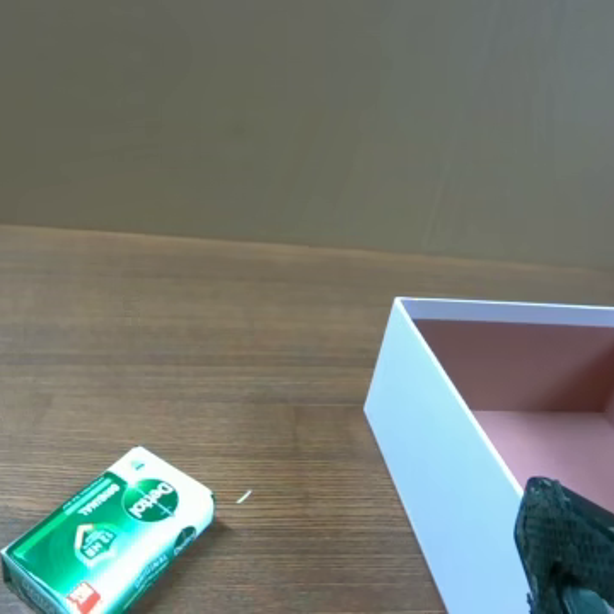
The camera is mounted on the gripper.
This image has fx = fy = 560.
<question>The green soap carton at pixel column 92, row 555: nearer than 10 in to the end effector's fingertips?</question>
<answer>yes</answer>
